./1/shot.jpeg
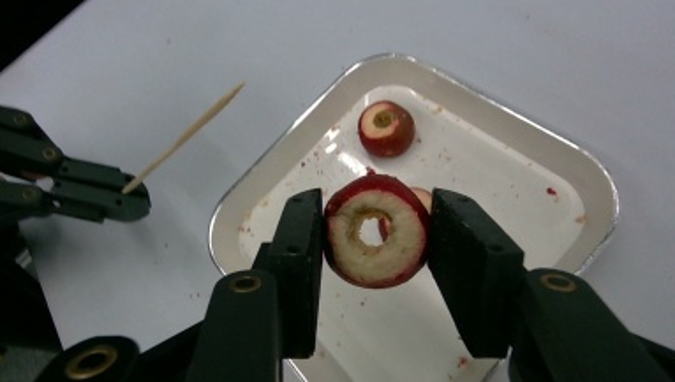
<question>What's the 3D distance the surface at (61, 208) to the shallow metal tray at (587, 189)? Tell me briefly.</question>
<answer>I get 23.9 cm.</answer>
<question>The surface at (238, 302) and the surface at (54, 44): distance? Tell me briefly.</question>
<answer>I'd say 44.9 cm.</answer>
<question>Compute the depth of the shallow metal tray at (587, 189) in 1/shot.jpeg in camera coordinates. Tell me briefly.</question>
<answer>Depth: 15.9 cm.</answer>
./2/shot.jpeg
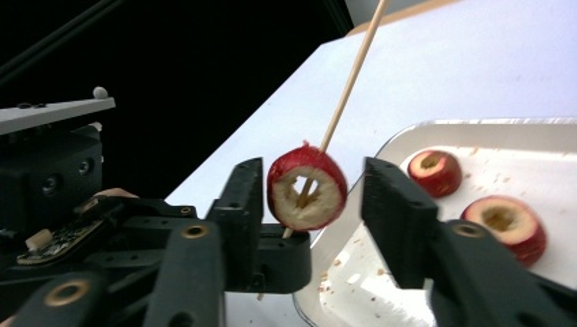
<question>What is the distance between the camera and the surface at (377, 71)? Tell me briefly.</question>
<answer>Around 35.2 cm.</answer>
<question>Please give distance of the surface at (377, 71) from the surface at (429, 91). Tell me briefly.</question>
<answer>The distance is about 10.4 cm.</answer>
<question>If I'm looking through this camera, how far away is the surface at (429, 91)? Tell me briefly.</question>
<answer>Roughly 26.1 cm.</answer>
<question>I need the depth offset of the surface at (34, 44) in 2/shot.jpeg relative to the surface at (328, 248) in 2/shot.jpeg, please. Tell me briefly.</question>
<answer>My estimate is 73.0 cm.</answer>
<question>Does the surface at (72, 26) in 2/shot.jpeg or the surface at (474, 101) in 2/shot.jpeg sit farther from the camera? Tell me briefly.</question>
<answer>The surface at (72, 26) in 2/shot.jpeg is more distant.</answer>
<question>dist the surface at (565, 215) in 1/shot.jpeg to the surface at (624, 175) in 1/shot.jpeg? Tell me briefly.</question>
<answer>Roughly 3.3 cm in a straight line.</answer>
